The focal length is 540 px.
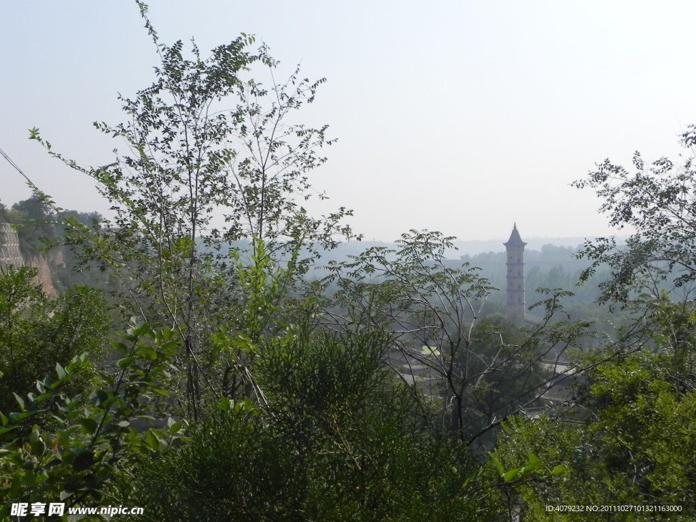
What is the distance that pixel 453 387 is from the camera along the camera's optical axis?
4.33 m

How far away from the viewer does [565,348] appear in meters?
5.73

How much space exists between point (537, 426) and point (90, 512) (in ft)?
7.01

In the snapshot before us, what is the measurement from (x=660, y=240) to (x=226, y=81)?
567cm

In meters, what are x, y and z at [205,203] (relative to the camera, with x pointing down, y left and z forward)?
(-0.57, 1.41, 5.34)

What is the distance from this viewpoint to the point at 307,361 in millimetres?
1647

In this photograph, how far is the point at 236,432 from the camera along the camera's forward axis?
1.52m

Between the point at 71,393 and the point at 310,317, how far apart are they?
1825 mm

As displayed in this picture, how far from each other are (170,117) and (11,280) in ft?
6.75

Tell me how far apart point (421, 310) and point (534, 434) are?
10.1 feet

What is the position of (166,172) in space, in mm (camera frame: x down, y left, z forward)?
(-844, 1729, 5121)

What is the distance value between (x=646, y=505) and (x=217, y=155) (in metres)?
4.37

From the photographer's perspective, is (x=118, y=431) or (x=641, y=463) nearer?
(x=118, y=431)

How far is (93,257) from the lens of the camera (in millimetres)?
4590

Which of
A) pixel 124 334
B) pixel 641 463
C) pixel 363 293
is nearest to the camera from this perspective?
pixel 124 334

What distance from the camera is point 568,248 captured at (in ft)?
147

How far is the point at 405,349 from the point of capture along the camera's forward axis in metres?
5.58

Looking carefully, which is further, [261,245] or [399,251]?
[399,251]

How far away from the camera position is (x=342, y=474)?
152cm

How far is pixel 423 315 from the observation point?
6434mm

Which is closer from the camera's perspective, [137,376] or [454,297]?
[137,376]

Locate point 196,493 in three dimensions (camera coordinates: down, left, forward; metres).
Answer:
(0.63, 0.41, 1.45)

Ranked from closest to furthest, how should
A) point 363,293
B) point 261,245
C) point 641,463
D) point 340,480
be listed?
point 340,480
point 261,245
point 641,463
point 363,293
